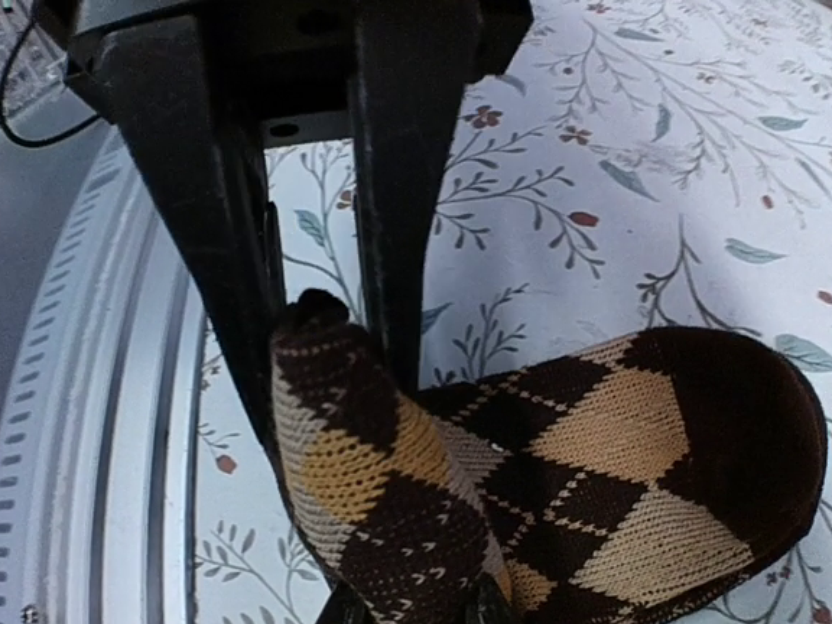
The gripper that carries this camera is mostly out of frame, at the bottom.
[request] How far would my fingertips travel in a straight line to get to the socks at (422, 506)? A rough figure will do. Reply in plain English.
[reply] About 3 centimeters straight-line.
